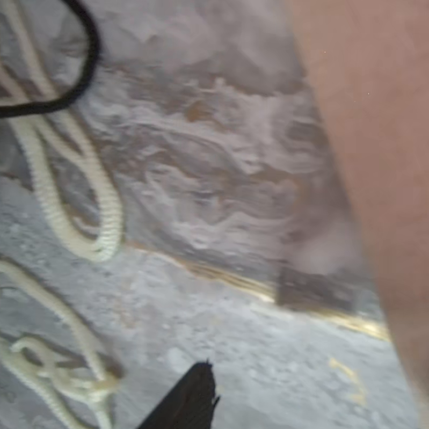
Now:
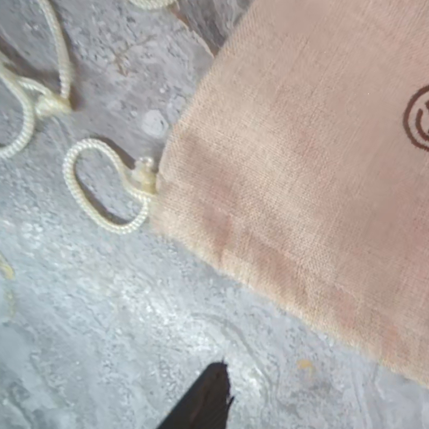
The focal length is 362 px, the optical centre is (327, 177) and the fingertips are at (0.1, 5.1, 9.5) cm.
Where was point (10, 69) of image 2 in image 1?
[66, 367]
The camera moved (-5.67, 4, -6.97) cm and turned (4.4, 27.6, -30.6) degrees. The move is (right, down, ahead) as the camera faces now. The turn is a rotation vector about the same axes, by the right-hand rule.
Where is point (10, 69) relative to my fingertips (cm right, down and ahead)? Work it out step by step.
In image 1: (66, 367)
Lens distortion: small
Without the rotation = (66, 367) rotated by (-4.4, -27.6, 30.6) degrees = (-614, 202)
Shift in x = -614 − 10 = -624 px
Pixels from centre = -614 − 327 = -941 px
Depth = (focal length × move right − pixels from centre × move ahead) / shift = (362 × (-5.67) − (-941) × (-6.97)) / (-624) = (-2052.54 − 6558.77) / (-624) = -8611.31 / (-624) = 13.8 cm
Right of the camera ≈ -12.1 cm
Down from the camera ≈ -3.8 cm
Offset = (right, down, depth) − fingertips = (-12.1, -3.8, 13.8) − (0.1, 5.1, 9.5) = (-12.2, -8.9, 4.3) cm
Between the fingers? no
